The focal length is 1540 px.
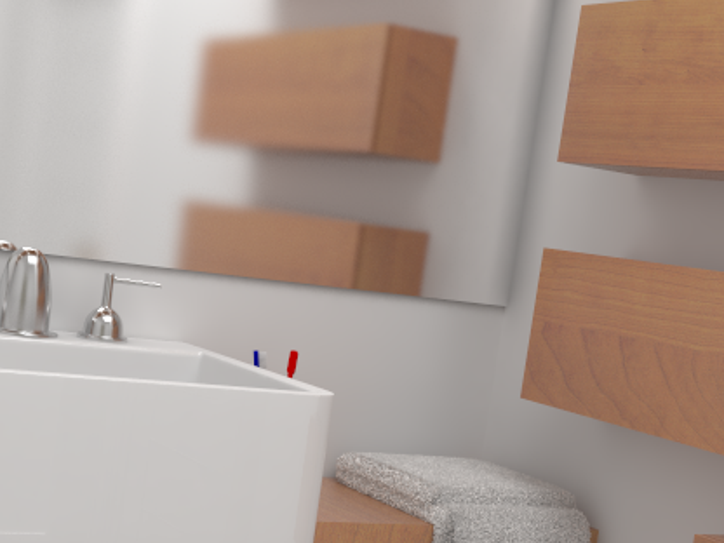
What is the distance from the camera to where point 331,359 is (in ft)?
8.80

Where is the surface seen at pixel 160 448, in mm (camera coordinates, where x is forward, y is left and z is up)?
(1939, 255, -224)

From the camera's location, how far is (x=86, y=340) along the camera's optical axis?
234 cm

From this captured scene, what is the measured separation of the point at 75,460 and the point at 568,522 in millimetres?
928

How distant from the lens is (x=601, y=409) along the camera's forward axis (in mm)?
2330

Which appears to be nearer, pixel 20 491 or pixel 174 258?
pixel 20 491

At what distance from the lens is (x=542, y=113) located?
2.82m

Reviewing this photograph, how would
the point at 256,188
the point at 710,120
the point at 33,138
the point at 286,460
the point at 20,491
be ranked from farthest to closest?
the point at 256,188 > the point at 33,138 > the point at 710,120 > the point at 286,460 > the point at 20,491

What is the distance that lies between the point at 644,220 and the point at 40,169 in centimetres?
97

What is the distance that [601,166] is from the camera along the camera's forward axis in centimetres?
245

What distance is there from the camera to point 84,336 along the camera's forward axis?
2.36 m

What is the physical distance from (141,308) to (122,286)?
2.0 inches

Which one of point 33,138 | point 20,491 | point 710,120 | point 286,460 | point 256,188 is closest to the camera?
point 20,491

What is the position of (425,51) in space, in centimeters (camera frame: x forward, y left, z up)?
(270, -11, 37)

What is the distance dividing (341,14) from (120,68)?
40 cm

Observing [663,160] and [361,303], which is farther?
[361,303]

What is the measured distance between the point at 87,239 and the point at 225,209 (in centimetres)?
24

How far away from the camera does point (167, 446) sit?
6.37 ft

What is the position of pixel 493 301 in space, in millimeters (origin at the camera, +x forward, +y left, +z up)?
(2827, -238, -57)

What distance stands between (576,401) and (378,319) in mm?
467

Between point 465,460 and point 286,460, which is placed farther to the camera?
point 465,460

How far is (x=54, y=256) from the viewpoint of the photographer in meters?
2.42

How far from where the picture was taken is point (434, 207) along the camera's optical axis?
9.01 ft
